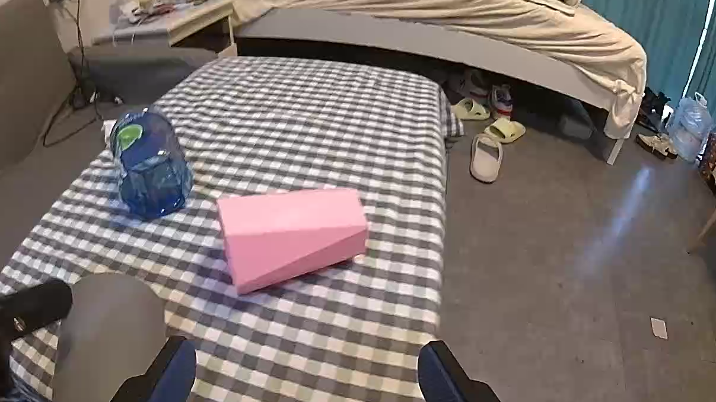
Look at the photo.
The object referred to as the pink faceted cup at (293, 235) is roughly 9.8 cm long.
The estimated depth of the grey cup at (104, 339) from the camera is 17.2 cm.
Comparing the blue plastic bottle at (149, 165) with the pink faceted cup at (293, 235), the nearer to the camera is the pink faceted cup.
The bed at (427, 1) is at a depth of 113.5 cm.
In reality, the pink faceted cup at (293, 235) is 5.7 cm wide.
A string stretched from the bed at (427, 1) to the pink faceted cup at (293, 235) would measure 138.4 cm.
